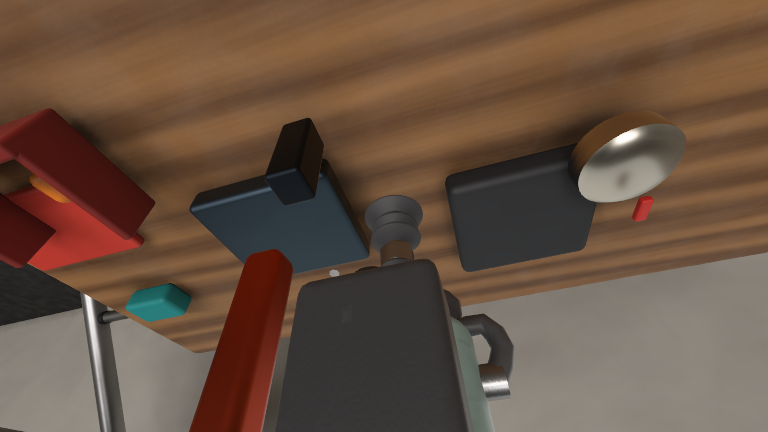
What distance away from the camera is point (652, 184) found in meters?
0.23

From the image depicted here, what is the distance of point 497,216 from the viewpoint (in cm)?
28.8

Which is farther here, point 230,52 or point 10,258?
point 10,258

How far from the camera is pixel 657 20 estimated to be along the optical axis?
205mm

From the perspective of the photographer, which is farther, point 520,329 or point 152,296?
point 520,329

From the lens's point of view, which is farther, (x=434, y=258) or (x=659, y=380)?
(x=659, y=380)

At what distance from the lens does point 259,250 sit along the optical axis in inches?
12.24

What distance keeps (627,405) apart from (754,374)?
1.098 feet

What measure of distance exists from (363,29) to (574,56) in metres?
0.15

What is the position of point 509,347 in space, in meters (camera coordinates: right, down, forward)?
(0.034, 0.036, 0.085)

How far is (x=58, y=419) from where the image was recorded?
1377mm

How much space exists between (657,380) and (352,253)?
108.0 cm

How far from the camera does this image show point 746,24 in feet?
0.68

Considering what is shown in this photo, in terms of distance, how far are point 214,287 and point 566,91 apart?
1.406 ft

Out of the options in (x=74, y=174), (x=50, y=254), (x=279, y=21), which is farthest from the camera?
(x=50, y=254)

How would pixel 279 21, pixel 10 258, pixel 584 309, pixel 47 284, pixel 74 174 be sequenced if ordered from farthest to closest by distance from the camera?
pixel 47 284
pixel 584 309
pixel 10 258
pixel 74 174
pixel 279 21

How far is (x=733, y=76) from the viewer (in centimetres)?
23.3

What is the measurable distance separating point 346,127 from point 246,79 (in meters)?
0.08

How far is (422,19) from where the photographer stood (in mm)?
199

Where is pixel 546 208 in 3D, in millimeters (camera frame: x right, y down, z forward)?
(146, -7, 283)

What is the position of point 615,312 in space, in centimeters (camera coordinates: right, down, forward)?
(76.6, 31.9, 104.2)

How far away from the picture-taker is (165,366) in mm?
1407

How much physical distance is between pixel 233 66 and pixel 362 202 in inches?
5.97
